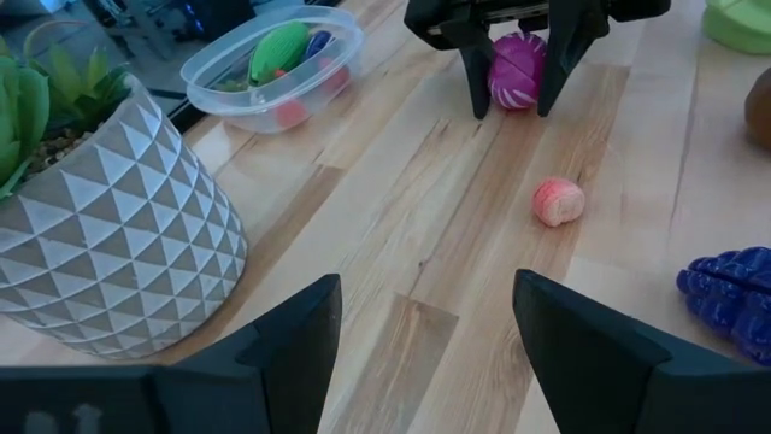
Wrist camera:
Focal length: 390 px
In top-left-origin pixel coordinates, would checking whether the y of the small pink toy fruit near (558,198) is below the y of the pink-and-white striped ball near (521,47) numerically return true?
No
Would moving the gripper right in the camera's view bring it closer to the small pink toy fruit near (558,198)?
Yes
